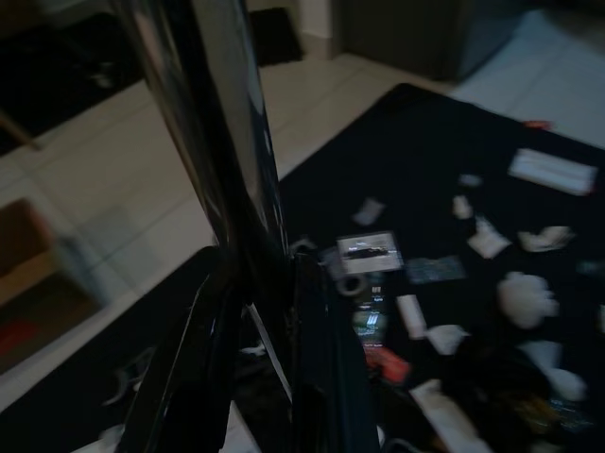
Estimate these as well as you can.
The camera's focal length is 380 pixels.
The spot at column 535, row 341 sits 70.1 centimeters from the camera.
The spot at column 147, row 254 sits 92.5 centimeters from the camera.
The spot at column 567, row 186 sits 91.1 centimeters from the camera.
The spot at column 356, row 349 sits 7.3 centimeters from the camera.
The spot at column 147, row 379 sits 7.1 centimeters from the camera.
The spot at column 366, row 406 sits 6.3 centimeters from the camera.
